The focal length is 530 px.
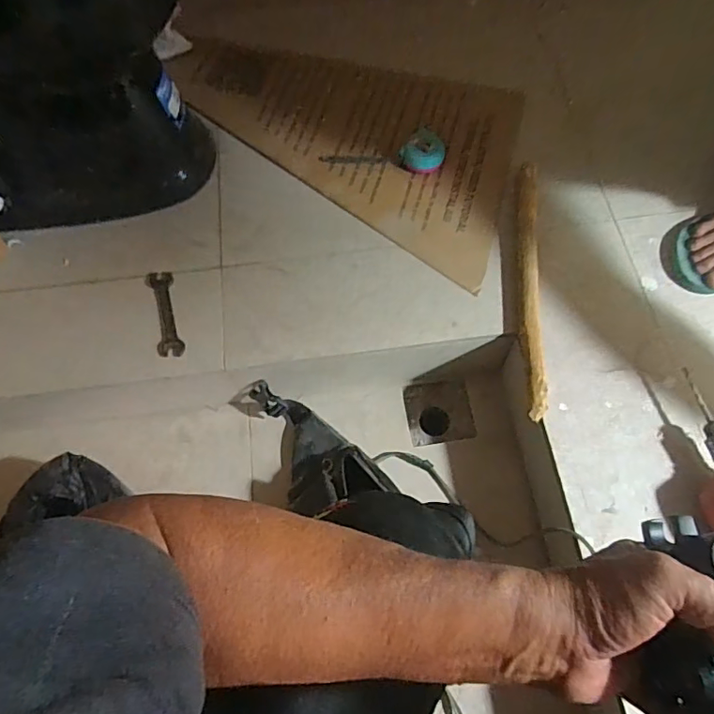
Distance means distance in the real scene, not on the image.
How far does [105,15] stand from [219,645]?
742 mm

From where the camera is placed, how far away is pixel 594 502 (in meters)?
0.619

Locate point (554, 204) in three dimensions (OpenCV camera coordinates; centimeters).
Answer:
(30.1, -23.0, 81.1)

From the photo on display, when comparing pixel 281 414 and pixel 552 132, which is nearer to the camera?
pixel 281 414

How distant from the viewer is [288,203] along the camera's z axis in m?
0.854

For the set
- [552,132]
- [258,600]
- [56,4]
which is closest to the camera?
[258,600]

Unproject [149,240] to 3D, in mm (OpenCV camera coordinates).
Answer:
(-308, -171, 839)

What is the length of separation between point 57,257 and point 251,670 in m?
0.744

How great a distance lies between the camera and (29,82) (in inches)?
29.48

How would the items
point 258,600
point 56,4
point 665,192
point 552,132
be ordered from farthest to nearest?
point 552,132
point 665,192
point 56,4
point 258,600

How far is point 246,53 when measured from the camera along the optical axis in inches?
40.14

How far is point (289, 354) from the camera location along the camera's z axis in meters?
0.740

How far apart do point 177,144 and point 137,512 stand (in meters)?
0.695

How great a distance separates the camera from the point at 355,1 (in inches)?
40.34

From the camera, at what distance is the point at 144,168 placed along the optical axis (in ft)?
2.739

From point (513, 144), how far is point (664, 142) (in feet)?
0.780

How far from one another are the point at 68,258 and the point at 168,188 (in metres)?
0.179

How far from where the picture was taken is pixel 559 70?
95.0 cm

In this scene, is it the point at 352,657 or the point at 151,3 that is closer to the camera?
the point at 352,657

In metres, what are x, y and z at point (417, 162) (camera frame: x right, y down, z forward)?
(0.097, -0.301, 0.855)

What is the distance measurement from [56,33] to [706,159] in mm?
915

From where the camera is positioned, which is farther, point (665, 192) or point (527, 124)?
point (527, 124)

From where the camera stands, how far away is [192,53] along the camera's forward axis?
100.8cm
